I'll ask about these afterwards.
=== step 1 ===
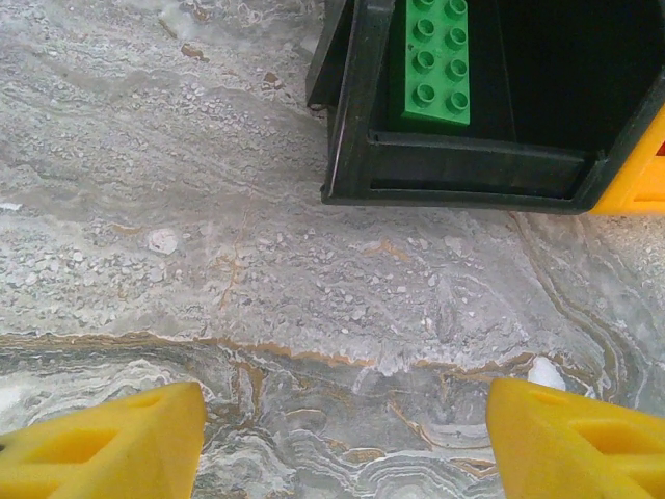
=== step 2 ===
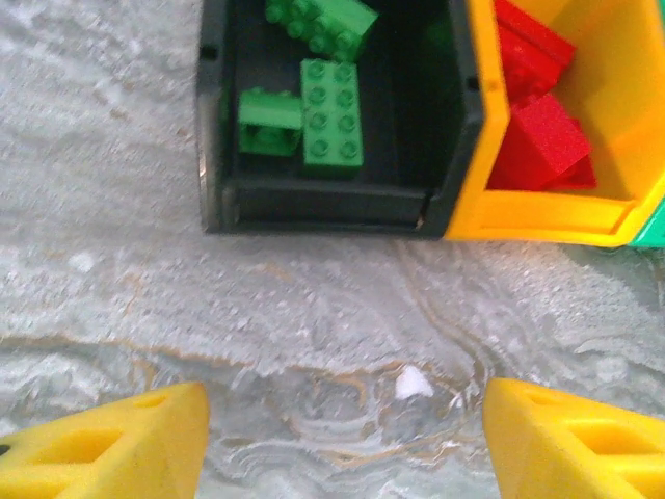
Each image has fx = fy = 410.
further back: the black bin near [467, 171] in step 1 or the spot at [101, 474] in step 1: black bin near [467, 171] in step 1
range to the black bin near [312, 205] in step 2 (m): 0.192
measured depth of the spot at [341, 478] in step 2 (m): 0.200
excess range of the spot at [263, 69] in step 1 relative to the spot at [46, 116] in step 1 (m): 0.028
